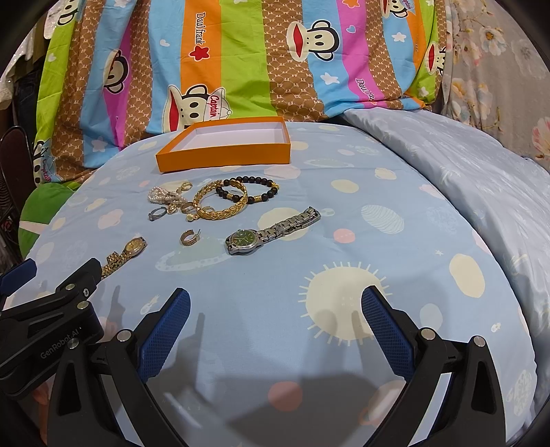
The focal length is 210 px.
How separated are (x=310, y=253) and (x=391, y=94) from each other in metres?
0.76

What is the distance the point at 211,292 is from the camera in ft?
0.48

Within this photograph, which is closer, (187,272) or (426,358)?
(426,358)

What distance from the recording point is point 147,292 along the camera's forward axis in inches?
5.62

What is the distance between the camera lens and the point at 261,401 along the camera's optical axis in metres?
0.09

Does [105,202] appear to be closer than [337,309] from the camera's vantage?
No

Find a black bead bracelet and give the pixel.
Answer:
(251, 189)

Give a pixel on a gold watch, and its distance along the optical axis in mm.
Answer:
(124, 254), 167 mm

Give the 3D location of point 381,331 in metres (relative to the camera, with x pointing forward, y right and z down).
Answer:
(0.085, 0.050, 0.048)

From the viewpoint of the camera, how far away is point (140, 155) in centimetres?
37.6

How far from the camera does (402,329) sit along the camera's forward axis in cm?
6.8

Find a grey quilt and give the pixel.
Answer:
(481, 179)

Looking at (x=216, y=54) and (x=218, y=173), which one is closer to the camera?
(x=218, y=173)

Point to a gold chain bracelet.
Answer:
(222,203)

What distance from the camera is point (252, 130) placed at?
0.43m

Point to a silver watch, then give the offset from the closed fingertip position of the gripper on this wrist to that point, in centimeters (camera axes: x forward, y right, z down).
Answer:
(270, 230), offset (5.7, -0.6, -3.7)

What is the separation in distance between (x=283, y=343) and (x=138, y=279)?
0.425 ft

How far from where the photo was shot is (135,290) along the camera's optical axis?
14.3 cm

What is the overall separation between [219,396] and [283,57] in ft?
2.59

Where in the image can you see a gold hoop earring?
(189, 237)

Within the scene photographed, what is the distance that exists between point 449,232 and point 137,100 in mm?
874

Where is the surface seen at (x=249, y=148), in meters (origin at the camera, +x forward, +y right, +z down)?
(0.277, -0.037, -0.114)

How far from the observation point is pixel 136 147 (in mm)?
432
